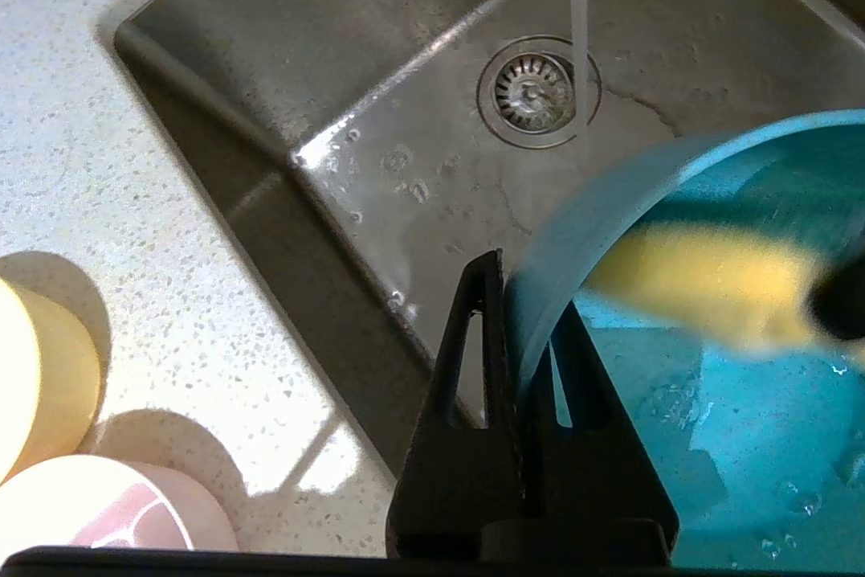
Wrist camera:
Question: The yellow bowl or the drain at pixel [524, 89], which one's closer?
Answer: The yellow bowl

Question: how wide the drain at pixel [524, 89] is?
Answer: 8.6 centimetres

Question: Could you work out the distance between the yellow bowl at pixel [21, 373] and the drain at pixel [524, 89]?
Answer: 41.4 centimetres

